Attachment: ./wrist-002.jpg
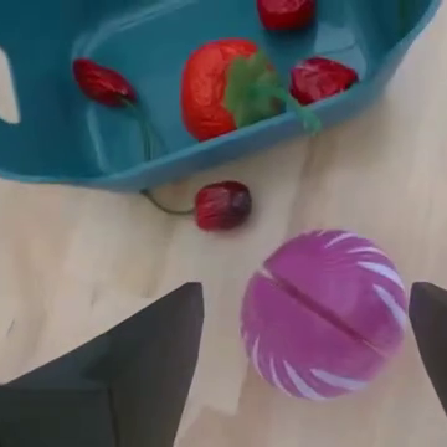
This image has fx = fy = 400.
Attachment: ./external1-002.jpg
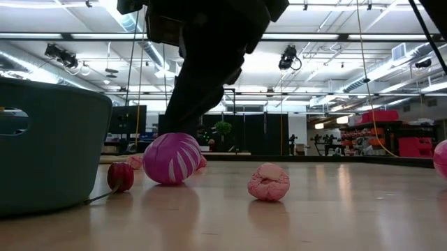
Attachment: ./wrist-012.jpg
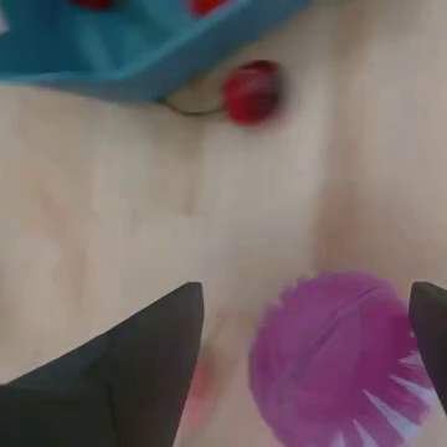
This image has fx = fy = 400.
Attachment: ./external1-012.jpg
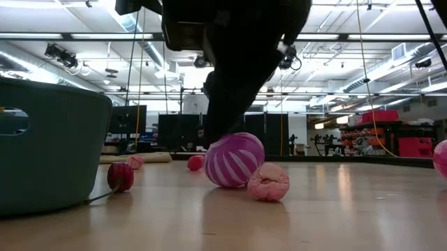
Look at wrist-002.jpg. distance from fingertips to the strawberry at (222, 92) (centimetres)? 8.2 cm
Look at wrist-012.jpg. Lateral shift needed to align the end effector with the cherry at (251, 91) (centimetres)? Left: 1.9 cm
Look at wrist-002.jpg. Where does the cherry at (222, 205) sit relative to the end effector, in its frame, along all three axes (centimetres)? Left: 3.1 cm, up: 0.9 cm, forward: 5.0 cm
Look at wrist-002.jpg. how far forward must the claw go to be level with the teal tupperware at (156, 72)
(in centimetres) 9.9 cm
